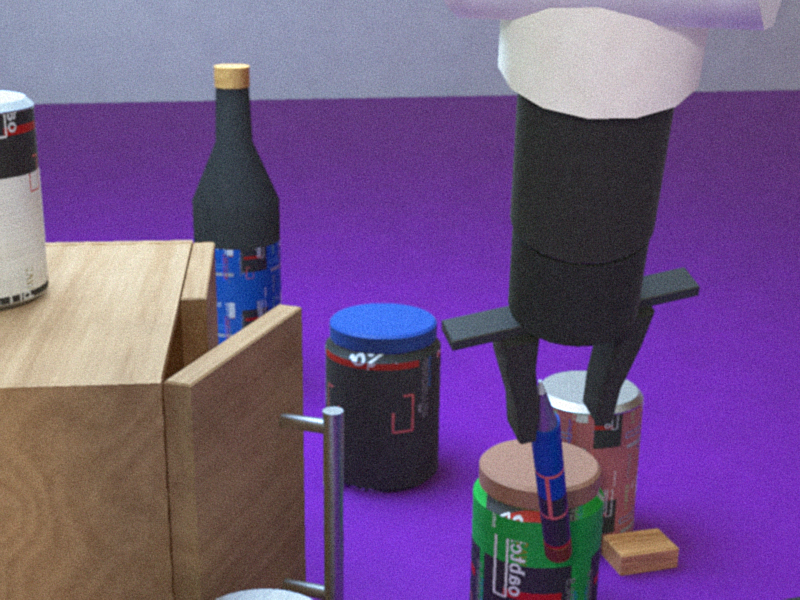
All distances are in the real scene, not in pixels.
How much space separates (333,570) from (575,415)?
21.6 centimetres

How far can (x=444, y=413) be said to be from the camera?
1025 mm

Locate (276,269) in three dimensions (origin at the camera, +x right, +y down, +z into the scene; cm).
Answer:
(-10.9, -2.7, 100.9)

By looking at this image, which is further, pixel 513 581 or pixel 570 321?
pixel 513 581

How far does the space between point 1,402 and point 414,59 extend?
2649mm

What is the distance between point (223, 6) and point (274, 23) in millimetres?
136

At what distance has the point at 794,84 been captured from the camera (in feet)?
10.933

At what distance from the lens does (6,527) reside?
52.8cm

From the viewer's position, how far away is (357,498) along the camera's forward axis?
86.8 centimetres

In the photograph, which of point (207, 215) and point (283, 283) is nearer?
point (207, 215)

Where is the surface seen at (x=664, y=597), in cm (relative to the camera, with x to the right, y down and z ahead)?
(17.2, 19.3, 74.2)

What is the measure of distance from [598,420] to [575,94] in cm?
19.9

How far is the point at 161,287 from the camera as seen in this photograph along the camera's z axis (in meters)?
0.658

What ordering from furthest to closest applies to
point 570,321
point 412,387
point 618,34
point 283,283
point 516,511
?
point 283,283 → point 412,387 → point 516,511 → point 570,321 → point 618,34

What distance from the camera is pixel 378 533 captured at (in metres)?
0.817

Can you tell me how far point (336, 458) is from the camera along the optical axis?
60.8cm

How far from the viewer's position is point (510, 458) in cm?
69.4
